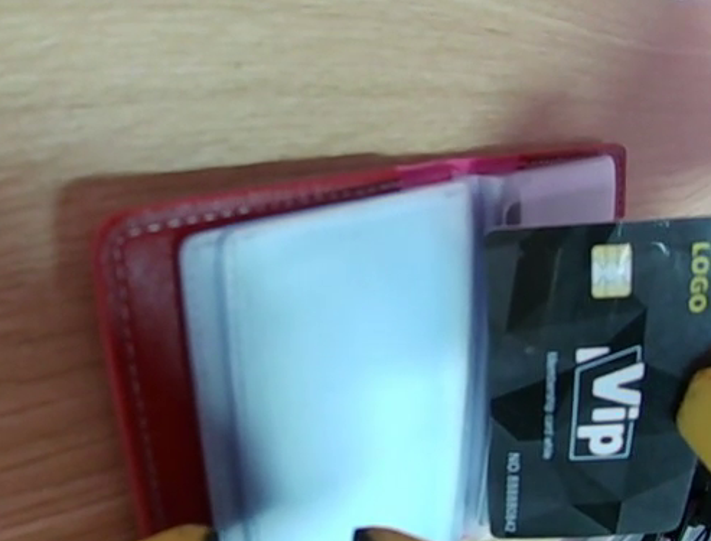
The camera is separated from the black credit card near (586, 377) by 5.0 inches.
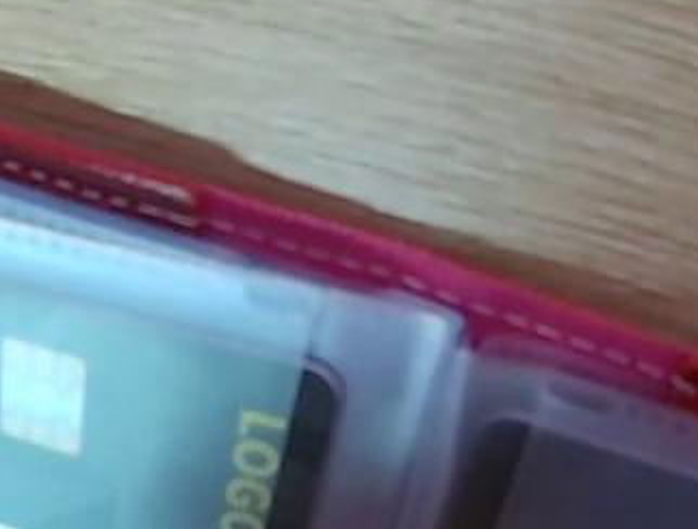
The camera is separated from the dark Vip card near (27, 512) by 3.4 inches.
